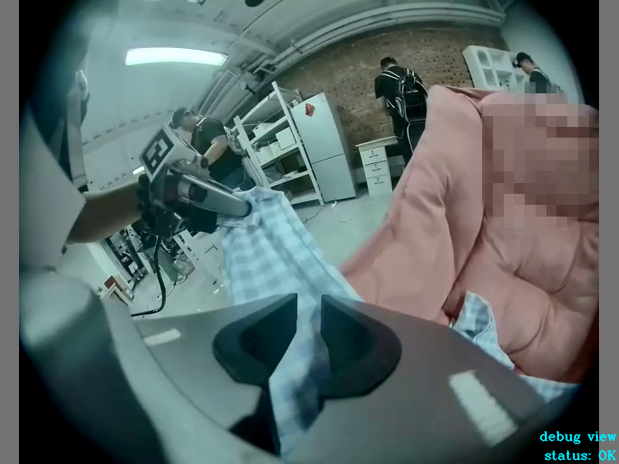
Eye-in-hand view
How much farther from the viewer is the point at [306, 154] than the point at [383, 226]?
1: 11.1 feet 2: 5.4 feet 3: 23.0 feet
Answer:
2
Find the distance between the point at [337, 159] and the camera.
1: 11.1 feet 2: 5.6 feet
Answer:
2
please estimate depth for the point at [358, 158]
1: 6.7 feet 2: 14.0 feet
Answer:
1
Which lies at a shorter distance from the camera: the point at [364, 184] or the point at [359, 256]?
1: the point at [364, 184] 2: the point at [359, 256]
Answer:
2
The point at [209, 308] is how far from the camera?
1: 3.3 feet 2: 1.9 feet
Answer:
1
